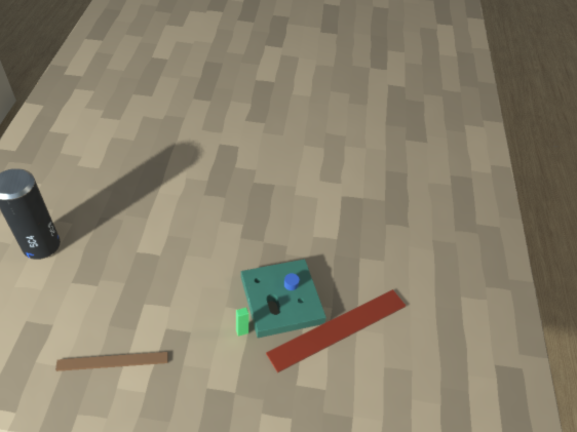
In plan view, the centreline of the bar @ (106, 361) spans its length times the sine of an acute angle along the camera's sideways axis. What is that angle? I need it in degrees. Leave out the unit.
78
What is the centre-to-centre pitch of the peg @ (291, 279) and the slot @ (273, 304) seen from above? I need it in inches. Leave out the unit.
1.6
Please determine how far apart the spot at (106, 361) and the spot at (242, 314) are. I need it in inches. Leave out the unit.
7.1
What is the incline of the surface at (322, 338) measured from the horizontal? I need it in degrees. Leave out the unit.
0
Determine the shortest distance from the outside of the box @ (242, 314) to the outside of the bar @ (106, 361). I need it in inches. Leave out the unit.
3.6
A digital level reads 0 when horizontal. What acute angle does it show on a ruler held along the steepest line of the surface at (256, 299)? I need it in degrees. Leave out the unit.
1
